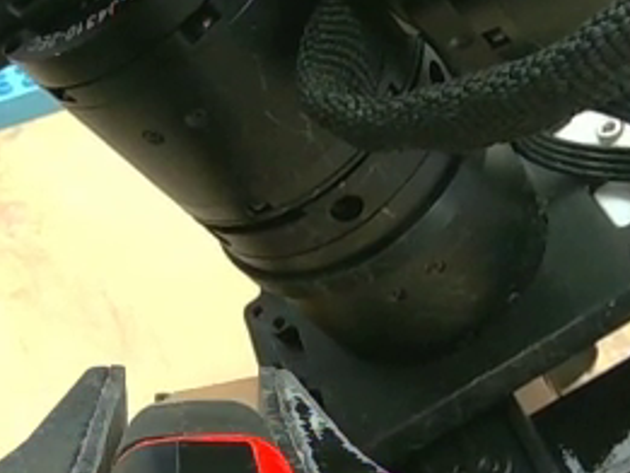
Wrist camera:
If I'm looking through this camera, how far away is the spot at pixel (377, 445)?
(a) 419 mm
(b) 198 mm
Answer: b
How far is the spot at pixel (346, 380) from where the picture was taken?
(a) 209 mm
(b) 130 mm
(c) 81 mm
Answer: a
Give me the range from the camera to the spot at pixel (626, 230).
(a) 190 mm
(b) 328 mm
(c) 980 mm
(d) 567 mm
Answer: a
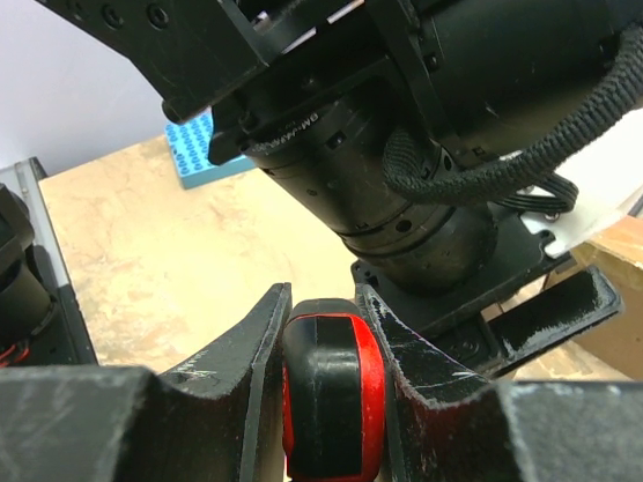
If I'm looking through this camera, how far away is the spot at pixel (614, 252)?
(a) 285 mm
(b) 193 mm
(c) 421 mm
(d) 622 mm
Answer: a
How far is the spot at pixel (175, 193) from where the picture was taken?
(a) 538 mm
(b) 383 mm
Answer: a
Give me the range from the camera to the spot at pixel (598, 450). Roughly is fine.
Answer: 30 mm.
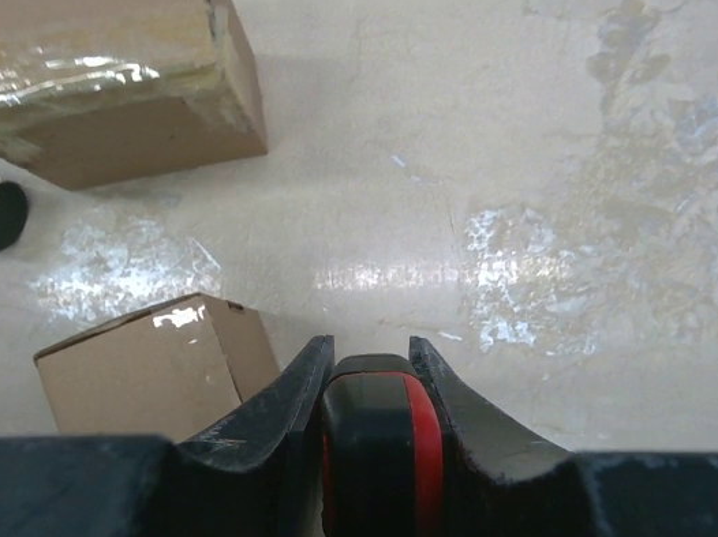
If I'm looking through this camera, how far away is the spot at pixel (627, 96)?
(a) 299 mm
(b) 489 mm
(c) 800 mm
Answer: a
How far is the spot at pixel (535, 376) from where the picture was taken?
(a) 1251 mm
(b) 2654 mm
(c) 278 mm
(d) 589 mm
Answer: c
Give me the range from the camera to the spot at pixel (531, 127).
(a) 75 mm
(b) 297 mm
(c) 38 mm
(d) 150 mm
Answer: b
